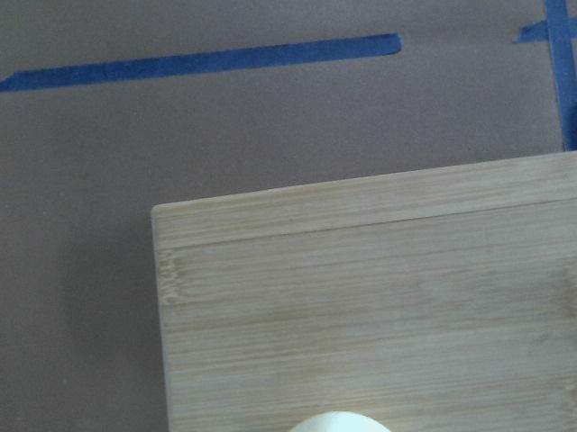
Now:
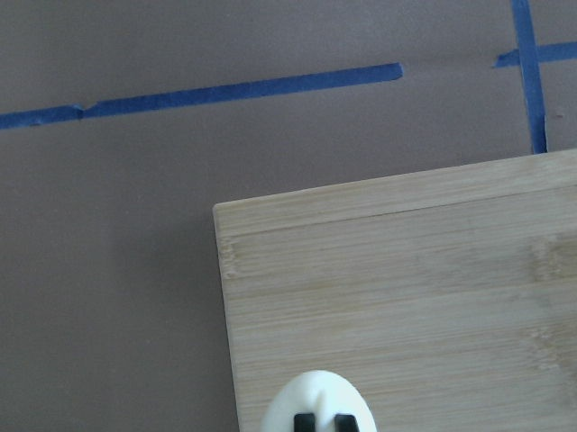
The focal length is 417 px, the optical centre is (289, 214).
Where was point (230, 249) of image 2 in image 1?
[171, 266]
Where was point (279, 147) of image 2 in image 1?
[244, 134]
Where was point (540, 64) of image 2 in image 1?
[573, 40]
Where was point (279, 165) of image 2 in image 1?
[242, 157]
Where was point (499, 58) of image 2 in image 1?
[523, 31]
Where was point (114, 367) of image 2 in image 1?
[21, 415]
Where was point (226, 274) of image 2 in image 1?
[165, 298]
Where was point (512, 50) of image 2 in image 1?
[539, 22]
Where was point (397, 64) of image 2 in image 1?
[394, 35]
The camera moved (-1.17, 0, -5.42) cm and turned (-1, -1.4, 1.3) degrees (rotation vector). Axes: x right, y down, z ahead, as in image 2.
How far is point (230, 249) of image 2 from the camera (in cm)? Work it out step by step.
Same point in image 1: (171, 266)
Lens distortion: small
With the camera's turn undone = (171, 266) rotated by (1, 1.4, -1.3) degrees = (183, 261)
Shift in x = 183 − 230 = -47 px
Pixels from centre = 183 − 289 = -106 px
Depth = (focal length × move right − pixels from centre × move ahead) ÷ shift = (417 × (-1.17) − (-106) × (-5.42)) ÷ (-47) = (-487.89 − 574.52) ÷ (-47) = -1062.41 ÷ (-47) = 22.6 cm
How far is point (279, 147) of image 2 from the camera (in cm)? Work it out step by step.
Same point in image 1: (244, 134)
Lens distortion: small
With the camera's turn undone = (244, 134) rotated by (1, 1.4, -1.3) degrees = (252, 128)
Shift in x = 252 − 279 = -27 px
Pixels from centre = 252 − 289 = -37 px
Depth = (focal length × move right − pixels from centre × move ahead) ÷ shift = (417 × (-1.17) − (-37) × (-5.42)) ÷ (-27) = (-487.89 − 200.54) ÷ (-27) = -688.43 ÷ (-27) = 25.5 cm
